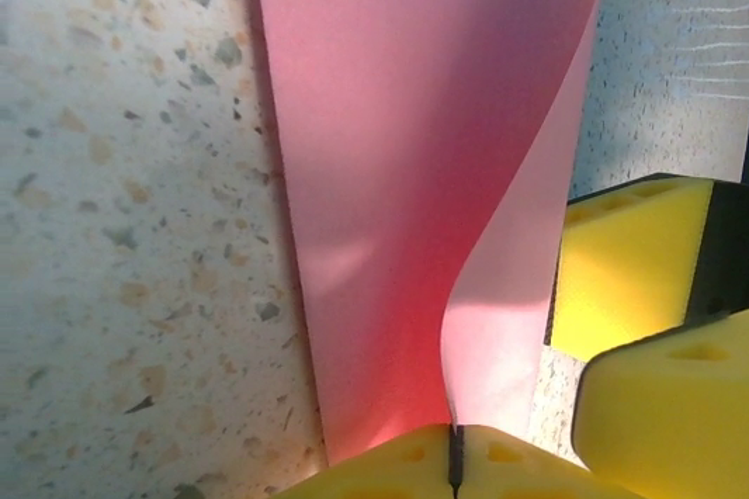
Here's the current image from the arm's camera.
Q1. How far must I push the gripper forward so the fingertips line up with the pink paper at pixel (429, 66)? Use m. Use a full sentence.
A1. To be level with the pink paper at pixel (429, 66), the gripper must still advance 0.034 m.

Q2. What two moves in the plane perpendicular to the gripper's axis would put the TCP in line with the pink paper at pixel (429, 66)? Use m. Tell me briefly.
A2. Move 0.005 m left and 0.059 m up.

